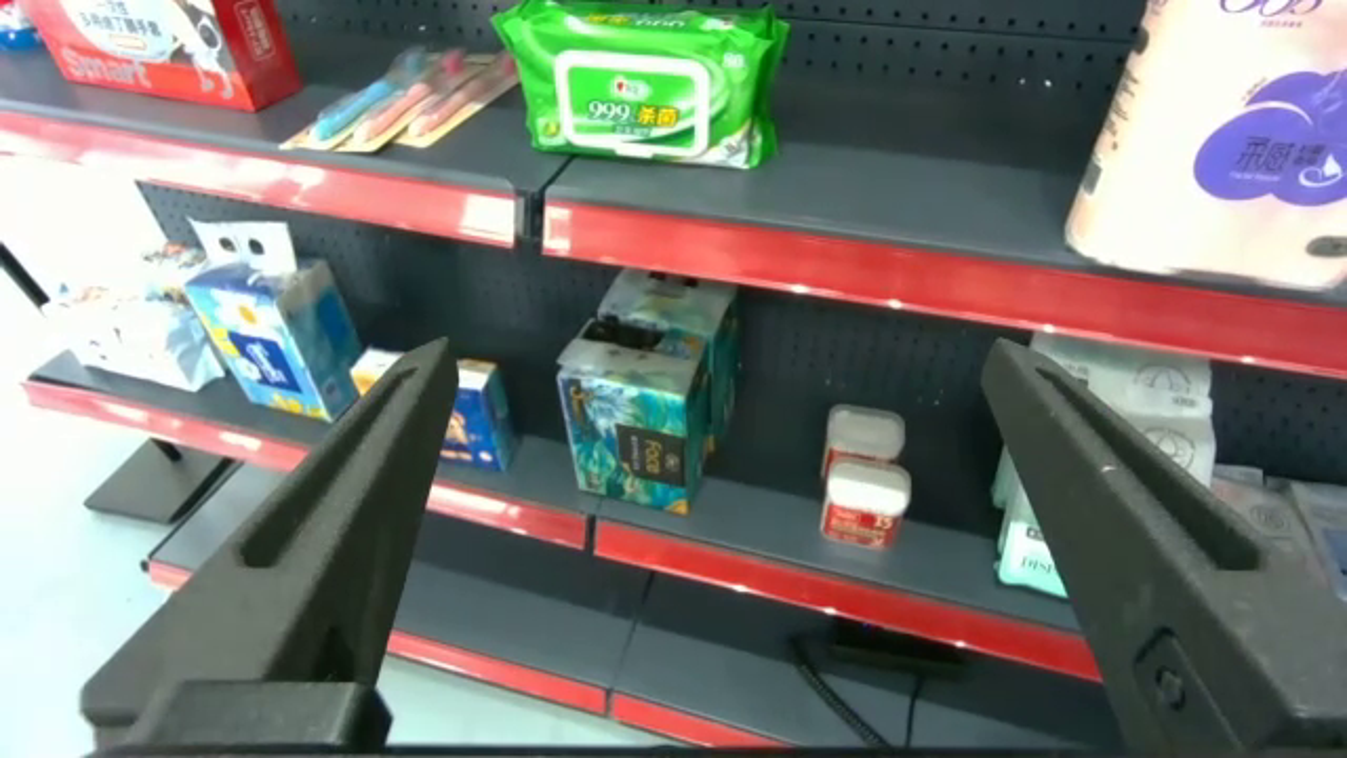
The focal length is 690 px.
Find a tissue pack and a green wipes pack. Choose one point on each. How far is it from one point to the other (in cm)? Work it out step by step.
Tissue pack: at (274, 316), depth ≈ 74.8 cm
Green wipes pack: at (642, 74), depth ≈ 49.1 cm
Gap across the image ≈ 43.9 cm
Depth gap = 74.8 − 49.1 = 25.7 cm
Distance = √(gap across the image² + depth gap²) = √(43.9² + 25.7²) = 50.9 cm
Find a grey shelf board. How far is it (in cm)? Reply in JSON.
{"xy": [512, 599], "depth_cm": 105.4}
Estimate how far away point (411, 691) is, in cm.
103.7
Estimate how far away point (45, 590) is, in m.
1.15
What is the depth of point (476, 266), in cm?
92.4
